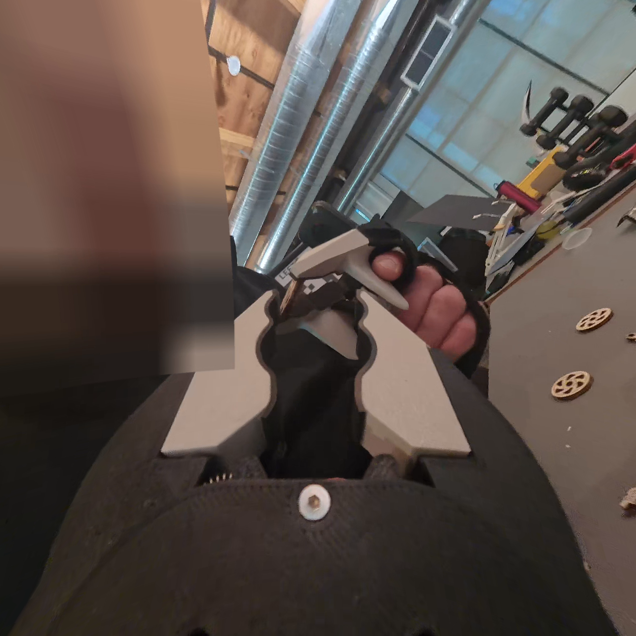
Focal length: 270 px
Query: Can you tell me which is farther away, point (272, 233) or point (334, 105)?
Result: Point (272, 233)
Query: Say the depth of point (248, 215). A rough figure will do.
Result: Approx. 3.3 metres
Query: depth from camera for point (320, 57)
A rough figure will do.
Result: Approx. 2.4 metres
